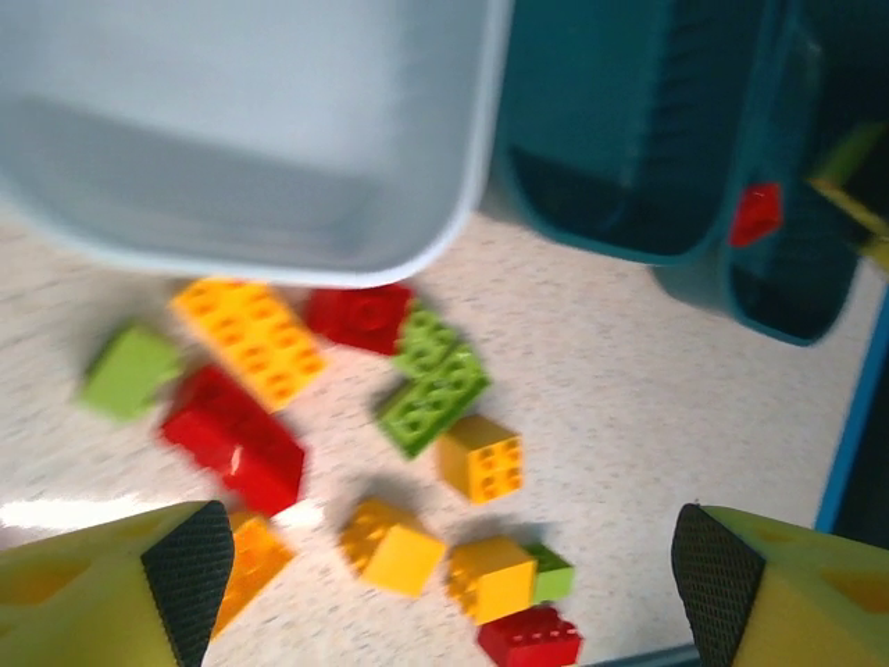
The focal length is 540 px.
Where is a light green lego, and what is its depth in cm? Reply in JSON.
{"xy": [140, 360], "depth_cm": 19.3}
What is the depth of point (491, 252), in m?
0.299
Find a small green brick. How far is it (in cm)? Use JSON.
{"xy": [421, 410], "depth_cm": 28.1}
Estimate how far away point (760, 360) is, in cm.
45.9
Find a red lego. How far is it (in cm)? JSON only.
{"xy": [217, 423], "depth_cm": 21.3}
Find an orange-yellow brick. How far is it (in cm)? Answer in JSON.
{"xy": [239, 318], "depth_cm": 21.9}
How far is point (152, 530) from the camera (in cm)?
7.6
